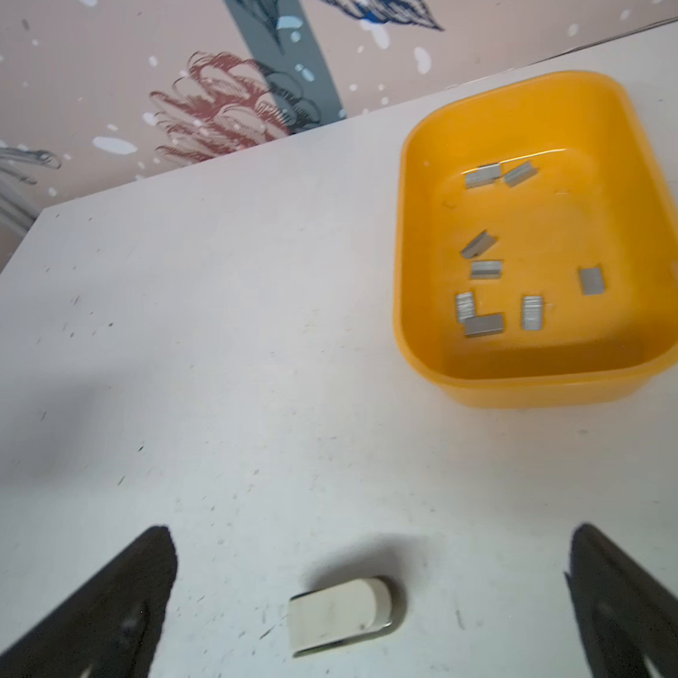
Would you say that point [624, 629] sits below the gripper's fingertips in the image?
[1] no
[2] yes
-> [2] yes
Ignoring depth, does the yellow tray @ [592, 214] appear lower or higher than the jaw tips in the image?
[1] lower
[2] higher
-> [2] higher
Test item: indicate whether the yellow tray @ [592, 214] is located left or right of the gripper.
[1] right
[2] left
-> [1] right
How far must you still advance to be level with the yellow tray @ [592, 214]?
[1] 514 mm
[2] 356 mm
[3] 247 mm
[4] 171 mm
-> [3] 247 mm
